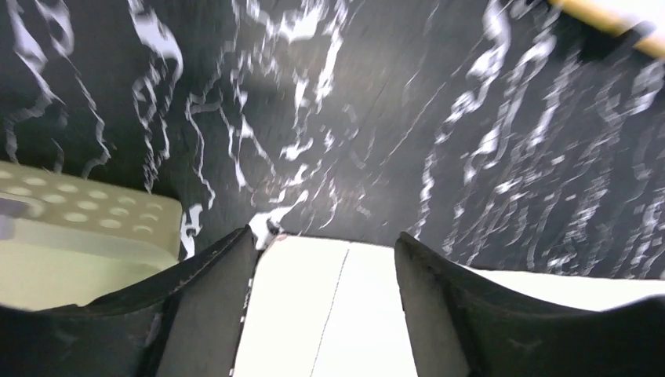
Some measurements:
### For this image, is point x=401, y=124 less than 4 inches away from the camera? Answer yes or no.
No

### For point x=41, y=107 and point x=565, y=166, which is farther from the camera? Reply in plain English.
Point x=565, y=166 is farther.

### What depth would a depth sensor at the camera report for point x=212, y=93? Reply in plain English.
Looks like 8.1 inches.

### Work out how far point x=434, y=238 is from the camera's viewpoint. Reply in plain English.
It's roughly 11.6 inches from the lens.

